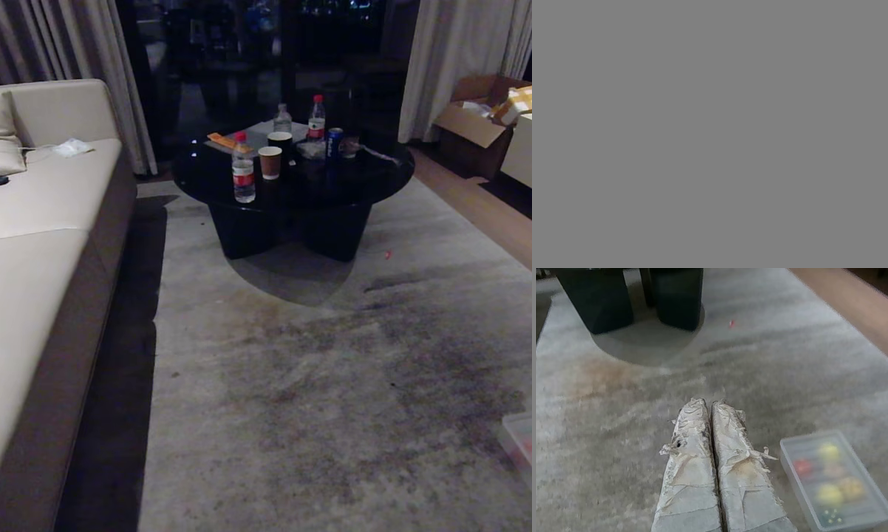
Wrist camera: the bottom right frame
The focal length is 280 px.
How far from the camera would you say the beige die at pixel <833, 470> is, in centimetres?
Roughly 75.4cm

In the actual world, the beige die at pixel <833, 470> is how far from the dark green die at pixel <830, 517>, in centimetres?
Roughly 13.5cm

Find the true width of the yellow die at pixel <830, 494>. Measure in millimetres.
Roughly 63mm

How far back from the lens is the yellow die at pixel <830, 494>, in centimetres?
Roughly 71.3cm

